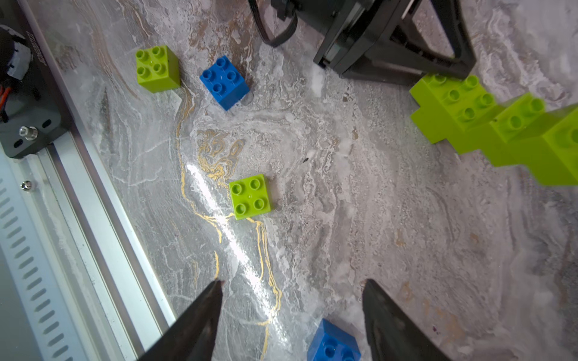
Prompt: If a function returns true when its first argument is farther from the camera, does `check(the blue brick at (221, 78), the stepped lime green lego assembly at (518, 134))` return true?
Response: yes

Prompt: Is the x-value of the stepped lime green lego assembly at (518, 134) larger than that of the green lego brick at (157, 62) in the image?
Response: yes

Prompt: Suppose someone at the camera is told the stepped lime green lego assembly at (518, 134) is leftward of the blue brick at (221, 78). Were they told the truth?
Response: no

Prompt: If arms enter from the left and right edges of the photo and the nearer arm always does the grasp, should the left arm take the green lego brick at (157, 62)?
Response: yes

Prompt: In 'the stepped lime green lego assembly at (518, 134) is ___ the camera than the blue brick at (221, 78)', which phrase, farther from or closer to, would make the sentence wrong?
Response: farther from

